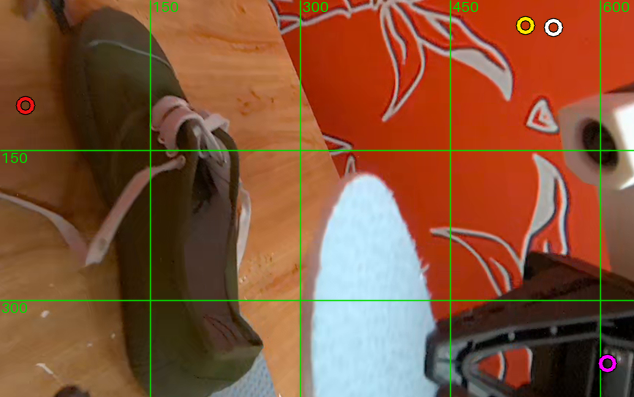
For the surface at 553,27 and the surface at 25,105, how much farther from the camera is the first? 13.2 inches.
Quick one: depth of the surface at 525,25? 25.2 inches.
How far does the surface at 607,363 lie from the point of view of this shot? 8.8 inches.
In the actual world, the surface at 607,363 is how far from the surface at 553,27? 20.2 inches.
